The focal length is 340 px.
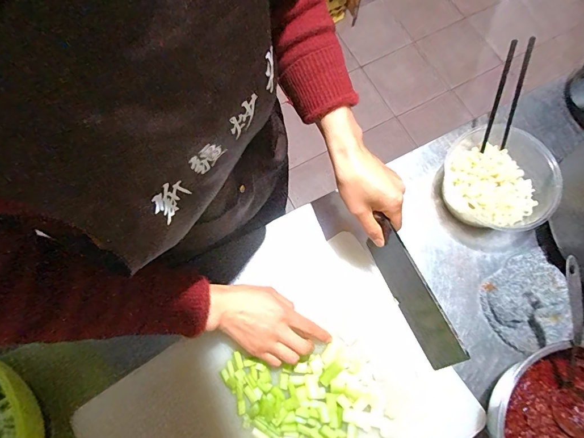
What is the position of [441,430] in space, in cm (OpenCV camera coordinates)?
(20.2, 28.6, 46.0)

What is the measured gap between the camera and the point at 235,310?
1.435 feet

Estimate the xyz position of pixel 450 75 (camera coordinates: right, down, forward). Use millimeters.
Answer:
(776, -703, 1675)

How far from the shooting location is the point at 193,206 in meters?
0.31

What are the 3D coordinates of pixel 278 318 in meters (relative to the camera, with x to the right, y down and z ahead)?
(-0.017, 0.127, 0.441)

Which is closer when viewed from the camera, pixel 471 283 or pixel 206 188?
pixel 206 188

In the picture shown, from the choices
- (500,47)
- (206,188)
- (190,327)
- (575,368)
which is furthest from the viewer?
(500,47)

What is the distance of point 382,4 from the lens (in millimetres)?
1665

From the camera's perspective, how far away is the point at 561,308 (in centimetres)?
50.3

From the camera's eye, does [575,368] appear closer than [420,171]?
Yes

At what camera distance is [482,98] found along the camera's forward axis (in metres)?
1.59

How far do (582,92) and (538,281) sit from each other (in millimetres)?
372

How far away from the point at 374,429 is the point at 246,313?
0.760 feet

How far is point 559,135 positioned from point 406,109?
122.7cm

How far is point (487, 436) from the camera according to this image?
46.7 cm

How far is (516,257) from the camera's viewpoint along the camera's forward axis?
1.780 ft

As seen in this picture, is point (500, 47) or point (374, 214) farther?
point (500, 47)

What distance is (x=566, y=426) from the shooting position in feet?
1.47

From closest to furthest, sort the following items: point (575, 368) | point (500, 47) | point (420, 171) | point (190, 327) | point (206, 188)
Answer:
point (206, 188)
point (190, 327)
point (575, 368)
point (420, 171)
point (500, 47)

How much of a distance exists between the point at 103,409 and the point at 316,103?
50.3 cm

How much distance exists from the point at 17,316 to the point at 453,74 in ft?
6.19

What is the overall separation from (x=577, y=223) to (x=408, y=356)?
0.978ft

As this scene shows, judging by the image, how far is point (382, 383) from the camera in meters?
0.47
